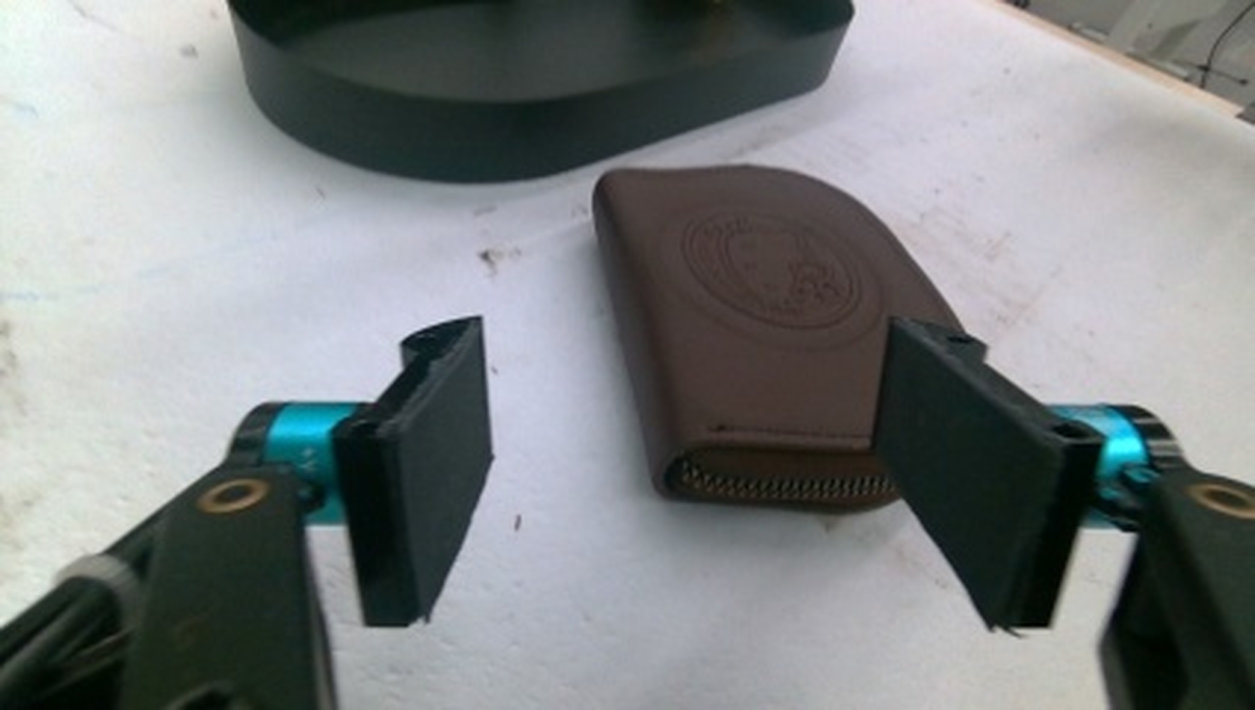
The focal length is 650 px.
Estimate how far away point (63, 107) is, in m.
0.205
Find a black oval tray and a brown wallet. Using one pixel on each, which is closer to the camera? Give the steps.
Black oval tray: pixel (442, 125), depth ≈ 19.8 cm
Brown wallet: pixel (759, 273), depth ≈ 16.8 cm
Compare the depths: 16.8 < 19.8
Answer: brown wallet
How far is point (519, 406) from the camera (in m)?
0.159
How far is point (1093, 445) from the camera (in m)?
0.067
